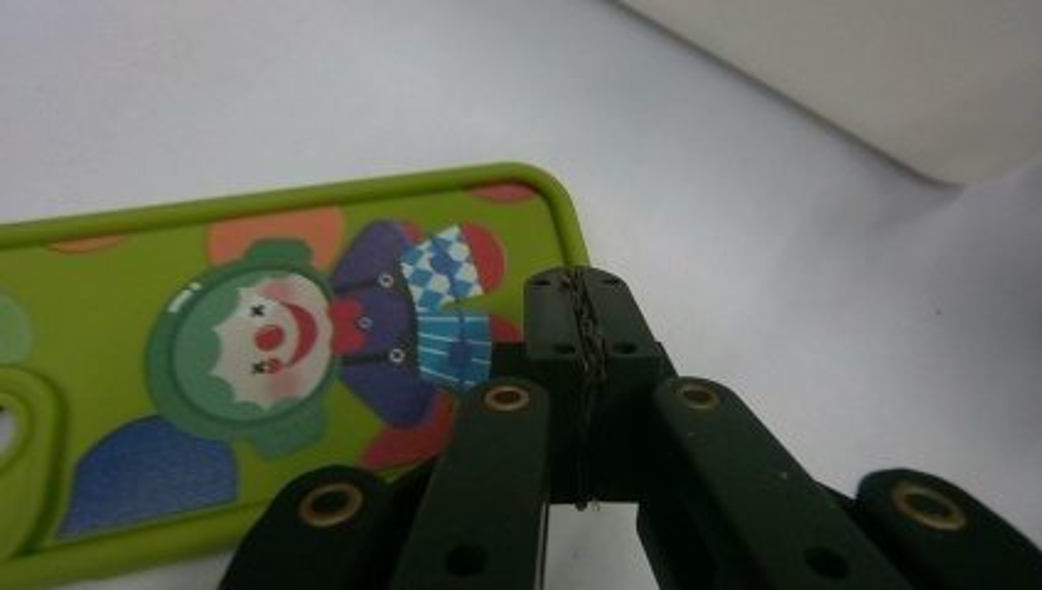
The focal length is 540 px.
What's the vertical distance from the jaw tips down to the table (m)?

0.017 m

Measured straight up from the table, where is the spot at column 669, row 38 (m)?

0.000 m

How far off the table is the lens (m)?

0.121 m

